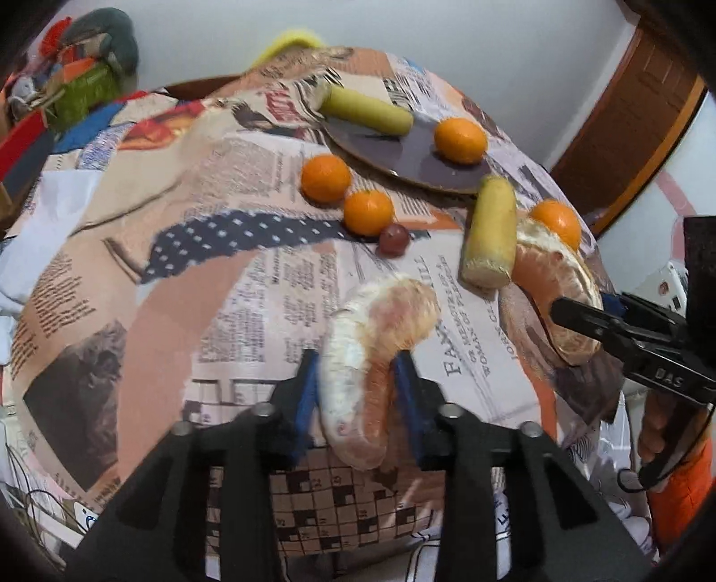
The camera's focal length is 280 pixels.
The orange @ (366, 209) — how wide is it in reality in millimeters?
32
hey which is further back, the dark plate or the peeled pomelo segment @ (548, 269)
dark plate
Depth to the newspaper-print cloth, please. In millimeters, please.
130
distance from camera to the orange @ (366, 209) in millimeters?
166
